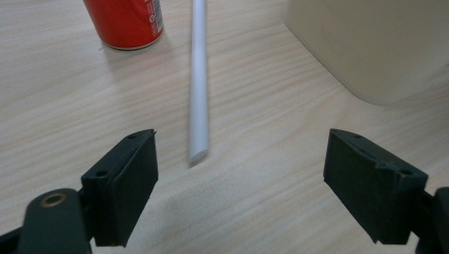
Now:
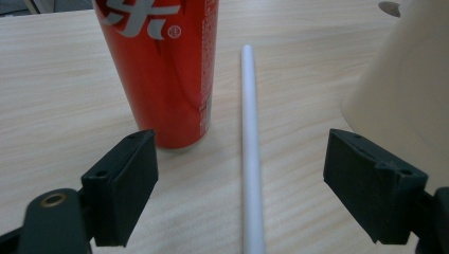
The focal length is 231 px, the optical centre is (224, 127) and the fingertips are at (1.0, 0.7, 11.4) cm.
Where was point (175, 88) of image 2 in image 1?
out of view
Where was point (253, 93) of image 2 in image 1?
[202, 7]
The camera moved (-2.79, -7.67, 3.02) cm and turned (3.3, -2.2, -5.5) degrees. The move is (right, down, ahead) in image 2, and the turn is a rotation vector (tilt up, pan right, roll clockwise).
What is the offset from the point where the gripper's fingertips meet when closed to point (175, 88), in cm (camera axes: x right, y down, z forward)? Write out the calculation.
Match in image 1: out of view, so can't triangulate
Depth ≈ 12.4 cm
Right of the camera = (x - centre x) * depth / focal length = (175 - 224) * 12.4 / 231 = -2.6 cm
Down from the camera = (y - centre y) * depth / focal length = (88 - 127) * 12.4 / 231 = -2.1 cm
Offset = (right, down, depth) - fingertips = (-2.6, -2.1, 12.4) - (1.0, 0.7, 11.4) = (-3.6, -2.8, 1.0) cm
Is that point where the fingertips would close? no
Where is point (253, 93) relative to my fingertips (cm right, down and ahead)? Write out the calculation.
Match in image 1: (202, 7)
Lens distortion: small
Without the rotation = (202, 7) rotated by (-3.3, 2.2, 5.5) degrees = (222, 23)
Parallax in y = 23 - 93 = -70 px
Pixels from centre = 23 - 127 = -104 px
Depth = (focal length * move down - pixels from centre * move ahead) / parallax = (231 * (-7.67) - (-104) * 3.02) / (-70) = (-1771.77 - (-314.08)) / (-70) = -1457.69 / (-70) = 20.8 cm
Right of the camera = (x - centre x) * depth / focal length = (253 - 224) * 20.8 / 231 = 2.6 cm
Down from the camera = (y - centre y) * depth / focal length = (93 - 127) * 20.8 / 231 = -3.1 cm
Offset = (right, down, depth) - fingertips = (2.6, -3.1, 20.8) - (1.0, 0.7, 11.4) = (1.6, -3.8, 9.4) cm
Is that point where the fingertips would close? no
